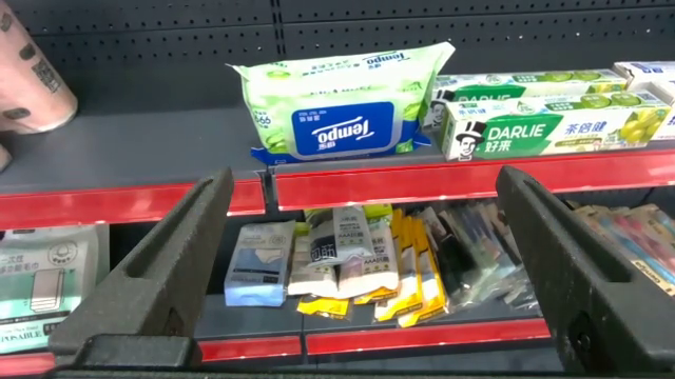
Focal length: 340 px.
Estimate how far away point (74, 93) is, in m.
0.497
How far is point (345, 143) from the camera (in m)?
0.359
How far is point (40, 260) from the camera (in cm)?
68.1
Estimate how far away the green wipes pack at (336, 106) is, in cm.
33.4
